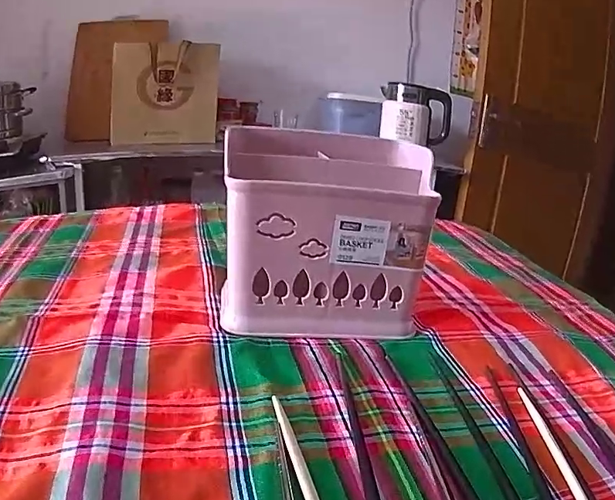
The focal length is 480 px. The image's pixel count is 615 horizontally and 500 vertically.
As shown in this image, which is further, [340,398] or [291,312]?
[291,312]

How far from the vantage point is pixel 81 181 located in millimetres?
1160

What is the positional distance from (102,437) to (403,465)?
0.155 metres

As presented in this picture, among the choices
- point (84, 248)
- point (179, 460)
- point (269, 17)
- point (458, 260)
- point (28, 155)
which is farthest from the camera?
point (269, 17)

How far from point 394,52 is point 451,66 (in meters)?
0.257

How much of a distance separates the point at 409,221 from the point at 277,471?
0.192m

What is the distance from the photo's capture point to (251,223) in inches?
12.25

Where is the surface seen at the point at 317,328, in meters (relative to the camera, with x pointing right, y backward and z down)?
(0.008, -0.340, 0.056)

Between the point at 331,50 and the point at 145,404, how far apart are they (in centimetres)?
167.1

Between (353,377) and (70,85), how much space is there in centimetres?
155.3

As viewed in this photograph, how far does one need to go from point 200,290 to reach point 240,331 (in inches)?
2.95

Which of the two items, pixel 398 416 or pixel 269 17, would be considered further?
pixel 269 17

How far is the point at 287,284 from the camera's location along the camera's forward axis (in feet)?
1.083

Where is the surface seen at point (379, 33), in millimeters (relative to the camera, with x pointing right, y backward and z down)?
(281, -1692, -854)

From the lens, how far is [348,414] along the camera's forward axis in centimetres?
25.0

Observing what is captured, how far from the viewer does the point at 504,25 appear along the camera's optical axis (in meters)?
1.331

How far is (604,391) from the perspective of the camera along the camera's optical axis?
0.308m

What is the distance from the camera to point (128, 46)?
1.230 metres

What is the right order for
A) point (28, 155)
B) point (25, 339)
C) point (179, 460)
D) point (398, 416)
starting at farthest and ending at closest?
point (28, 155) → point (25, 339) → point (398, 416) → point (179, 460)

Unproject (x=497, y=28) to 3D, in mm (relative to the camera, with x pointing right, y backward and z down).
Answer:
(596, -1326, -747)

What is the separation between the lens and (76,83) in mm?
1426

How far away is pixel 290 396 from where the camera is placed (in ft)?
0.866

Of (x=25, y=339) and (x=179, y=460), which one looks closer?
(x=179, y=460)
